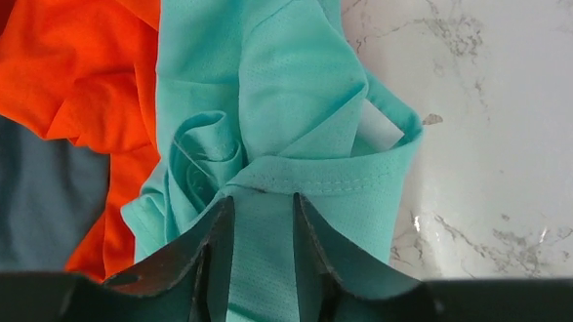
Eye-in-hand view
Question: Which half of the photo, left or right, would you crop off to get rid of the part of the fabric located at (68, 70)?
Answer: left

Question: Of the two sideways gaps around the fabric located at (68, 70), is the gap to the left border the larger one?
Answer: no

